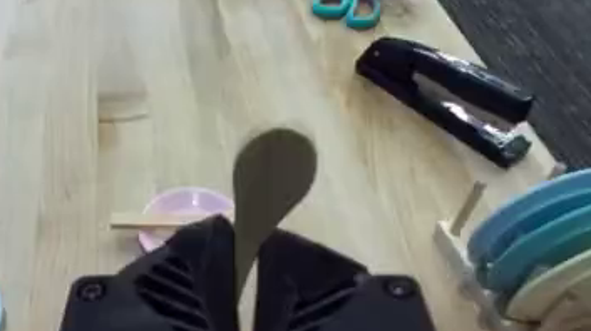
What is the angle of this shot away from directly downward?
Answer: 47 degrees.
